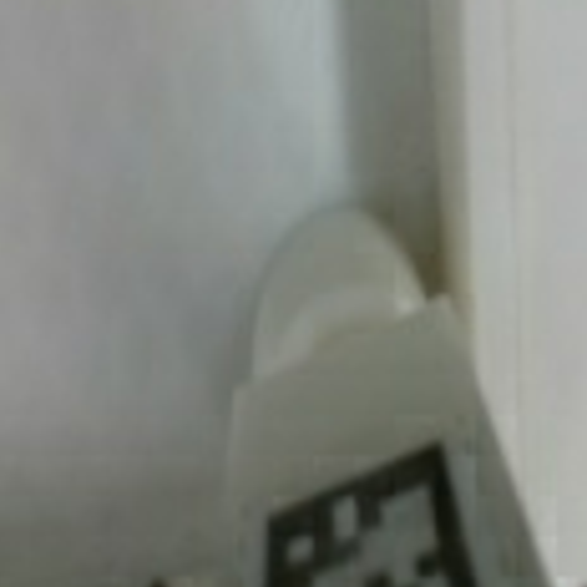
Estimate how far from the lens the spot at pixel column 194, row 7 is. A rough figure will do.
14 centimetres
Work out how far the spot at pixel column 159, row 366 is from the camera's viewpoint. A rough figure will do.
15 centimetres
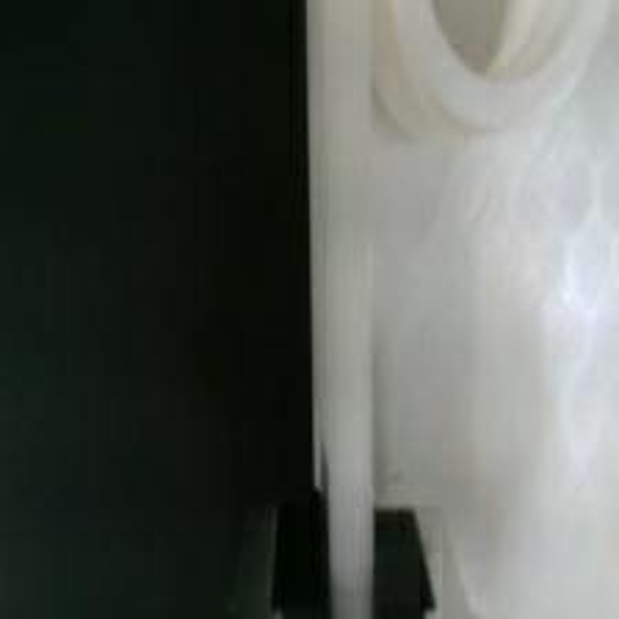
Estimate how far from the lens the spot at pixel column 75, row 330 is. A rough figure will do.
14 centimetres
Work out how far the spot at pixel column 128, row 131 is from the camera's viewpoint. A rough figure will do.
13 centimetres
